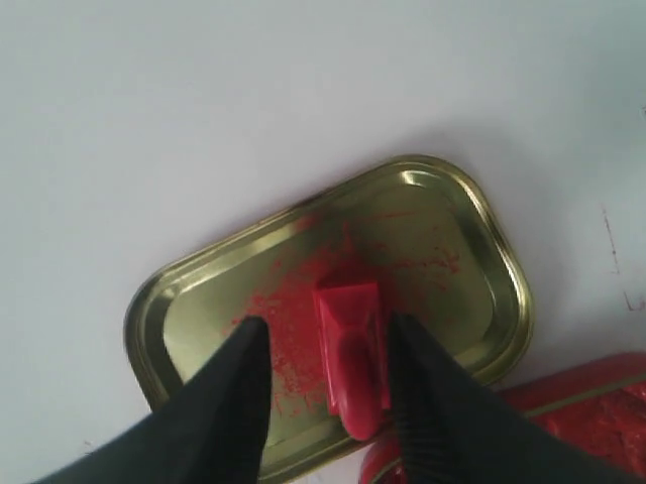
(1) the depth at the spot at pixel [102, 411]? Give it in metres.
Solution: 0.185 metres
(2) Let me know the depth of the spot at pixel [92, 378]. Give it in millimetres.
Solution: 186 millimetres
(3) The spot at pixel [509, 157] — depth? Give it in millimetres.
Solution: 185 millimetres
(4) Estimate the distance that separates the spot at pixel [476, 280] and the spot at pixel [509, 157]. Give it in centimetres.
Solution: 4.7 centimetres
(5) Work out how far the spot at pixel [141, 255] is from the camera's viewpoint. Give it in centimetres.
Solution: 18.5 centimetres
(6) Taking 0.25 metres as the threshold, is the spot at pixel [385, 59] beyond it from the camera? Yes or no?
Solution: No
